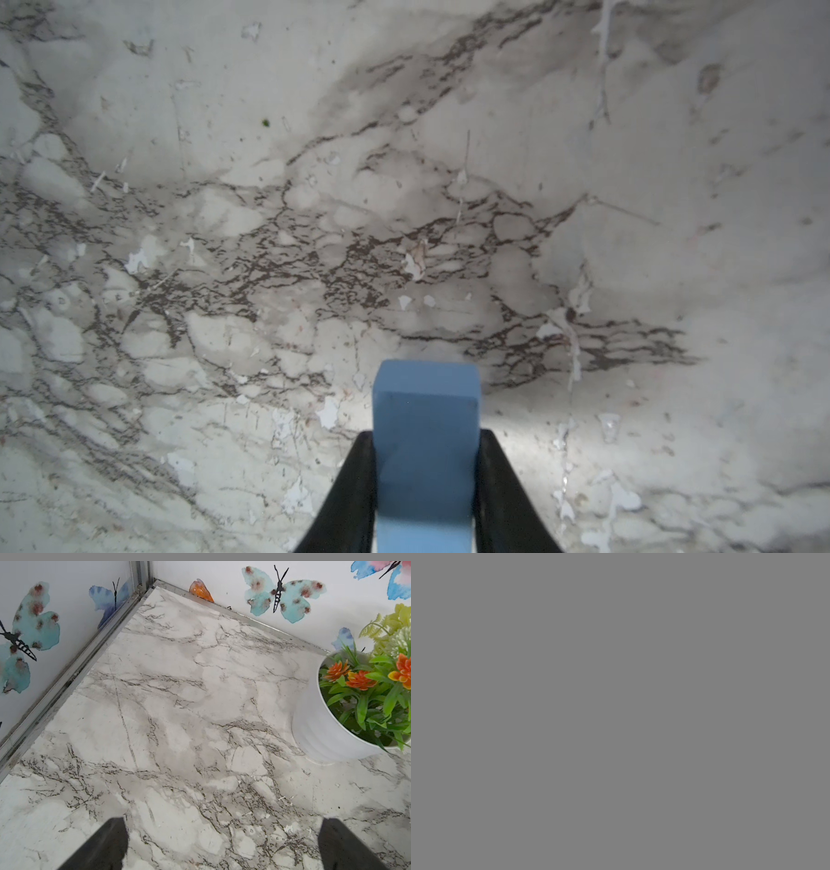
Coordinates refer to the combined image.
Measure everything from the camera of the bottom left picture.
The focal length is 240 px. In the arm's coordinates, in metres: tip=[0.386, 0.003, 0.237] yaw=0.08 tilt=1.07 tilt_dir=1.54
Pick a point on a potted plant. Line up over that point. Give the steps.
Potted plant: pixel (377, 701)
Where the gripper would land: (179, 851)
Offset right in the image ≈ 0.178 m
Offset up in the image ≈ 0.118 m
Image right, in the arm's axes = (cos(yaw), sin(yaw)) = (cos(0.08), sin(0.08)) = (0.997, 0.080)
Image up, in the arm's axes = (-sin(yaw), cos(yaw)) = (-0.080, 0.997)
Move = offset right · image right + offset up · image up = 0.178 · (0.997, 0.080) + 0.118 · (-0.080, 0.997) = (0.168, 0.132) m
Goal = tip + move = (0.386, 0.003) + (0.168, 0.132) = (0.554, 0.135) m
Distance to move = √(0.168² + 0.132²) = 0.214 m
Already lined up (within 0.02 m)? 0.214 ≥ 0.02, so no
